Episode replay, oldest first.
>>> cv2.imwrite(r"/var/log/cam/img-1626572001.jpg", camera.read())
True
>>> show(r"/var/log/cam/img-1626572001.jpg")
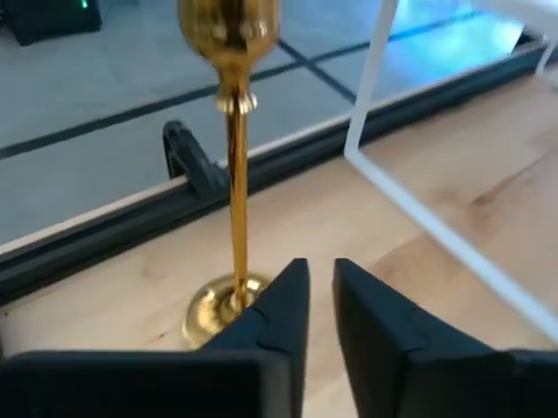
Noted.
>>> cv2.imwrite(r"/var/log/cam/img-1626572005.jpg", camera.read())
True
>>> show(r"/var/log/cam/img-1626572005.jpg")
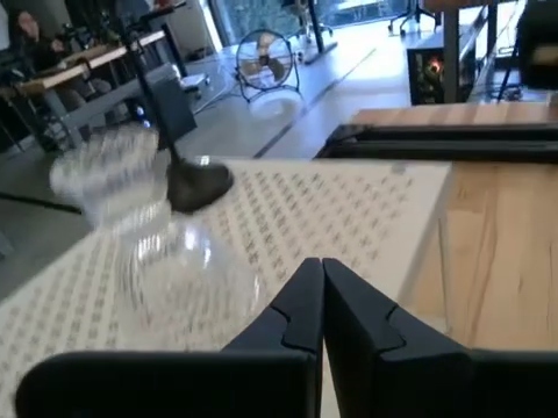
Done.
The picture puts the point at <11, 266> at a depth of 96.0 inches.
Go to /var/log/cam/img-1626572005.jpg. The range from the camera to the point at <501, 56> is 88.7 inches.
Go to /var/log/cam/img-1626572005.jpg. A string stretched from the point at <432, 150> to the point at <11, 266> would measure 108.5 inches.
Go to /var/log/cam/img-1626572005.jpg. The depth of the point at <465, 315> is 12.7 inches.
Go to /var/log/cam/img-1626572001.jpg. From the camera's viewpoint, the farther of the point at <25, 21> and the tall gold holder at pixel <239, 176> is the point at <25, 21>.
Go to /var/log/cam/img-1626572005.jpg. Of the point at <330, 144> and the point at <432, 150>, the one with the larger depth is the point at <330, 144>.
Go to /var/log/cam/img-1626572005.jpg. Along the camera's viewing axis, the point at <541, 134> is 19.0 inches out.
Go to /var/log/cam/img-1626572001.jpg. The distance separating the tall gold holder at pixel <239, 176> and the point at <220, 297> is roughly 4.5 inches.
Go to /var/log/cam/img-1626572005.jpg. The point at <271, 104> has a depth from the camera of 144.4 inches.
